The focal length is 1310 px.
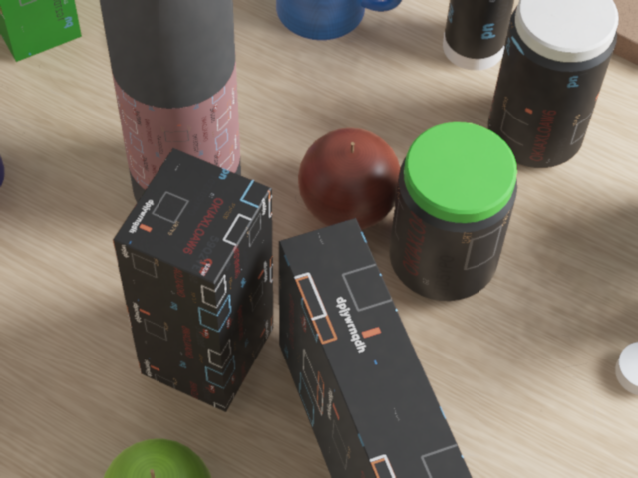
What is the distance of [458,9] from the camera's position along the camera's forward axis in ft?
3.52

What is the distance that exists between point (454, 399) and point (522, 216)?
0.566ft

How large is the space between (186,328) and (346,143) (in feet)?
0.69

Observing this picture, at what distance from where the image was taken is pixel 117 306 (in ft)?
3.26

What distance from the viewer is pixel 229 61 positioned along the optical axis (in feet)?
2.96

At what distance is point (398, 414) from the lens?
791mm

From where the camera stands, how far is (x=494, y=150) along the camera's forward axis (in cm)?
92.6

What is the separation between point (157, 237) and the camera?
0.81m

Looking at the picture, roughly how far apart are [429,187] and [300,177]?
5.22 inches

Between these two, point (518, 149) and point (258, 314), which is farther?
point (518, 149)

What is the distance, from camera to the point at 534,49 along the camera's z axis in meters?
0.96

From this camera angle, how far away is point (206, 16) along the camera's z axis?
0.84m

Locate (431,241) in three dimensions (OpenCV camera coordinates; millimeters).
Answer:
(80, 2, 932)

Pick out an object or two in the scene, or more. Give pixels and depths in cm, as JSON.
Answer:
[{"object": "box", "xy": [198, 277], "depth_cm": 79.3}]

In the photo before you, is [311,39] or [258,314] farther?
[311,39]

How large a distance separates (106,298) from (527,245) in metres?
0.33

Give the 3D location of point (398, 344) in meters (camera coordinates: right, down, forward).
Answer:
(0.049, 0.065, 0.816)
